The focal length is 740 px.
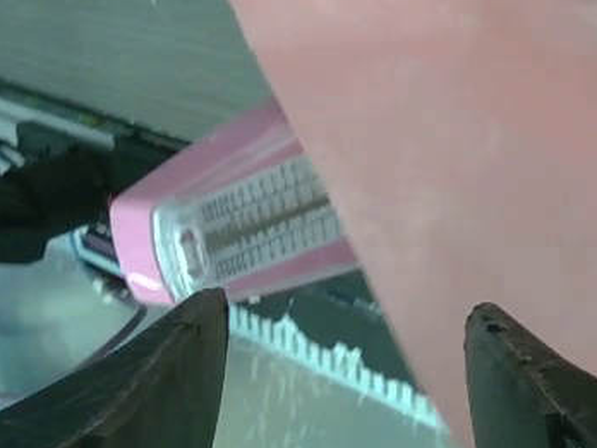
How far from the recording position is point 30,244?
54.9 centimetres

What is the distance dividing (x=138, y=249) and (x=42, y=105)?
0.451m

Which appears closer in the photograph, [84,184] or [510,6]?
[510,6]

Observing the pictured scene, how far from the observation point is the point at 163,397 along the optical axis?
0.328 feet

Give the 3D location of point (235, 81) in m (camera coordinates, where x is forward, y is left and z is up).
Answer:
(0.486, 0.040, 0.092)

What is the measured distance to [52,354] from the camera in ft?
2.607

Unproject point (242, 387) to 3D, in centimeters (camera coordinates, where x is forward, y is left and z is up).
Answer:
(59.0, 4.3, -12.8)

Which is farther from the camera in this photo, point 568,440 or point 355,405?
point 355,405

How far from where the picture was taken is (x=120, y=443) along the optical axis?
8.2 cm

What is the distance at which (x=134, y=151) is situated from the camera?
0.568 meters

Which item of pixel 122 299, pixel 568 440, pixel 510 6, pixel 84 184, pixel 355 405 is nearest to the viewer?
pixel 568 440

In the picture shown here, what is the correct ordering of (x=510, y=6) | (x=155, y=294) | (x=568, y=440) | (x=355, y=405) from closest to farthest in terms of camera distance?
(x=568, y=440), (x=155, y=294), (x=510, y=6), (x=355, y=405)

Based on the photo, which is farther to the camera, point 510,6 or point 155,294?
point 510,6

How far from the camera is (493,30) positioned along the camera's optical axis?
0.339 m

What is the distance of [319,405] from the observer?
535 mm

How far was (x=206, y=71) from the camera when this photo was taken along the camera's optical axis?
1.643 ft

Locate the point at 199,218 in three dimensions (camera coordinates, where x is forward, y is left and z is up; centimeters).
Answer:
(25.0, 3.2, 0.2)

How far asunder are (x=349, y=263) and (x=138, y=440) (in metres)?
0.202

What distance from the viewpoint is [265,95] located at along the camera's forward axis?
0.473 m

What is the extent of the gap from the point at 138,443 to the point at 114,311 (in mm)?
610

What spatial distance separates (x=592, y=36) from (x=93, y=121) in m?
0.412

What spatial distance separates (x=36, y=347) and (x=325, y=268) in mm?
618

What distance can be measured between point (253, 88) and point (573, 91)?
0.217 metres
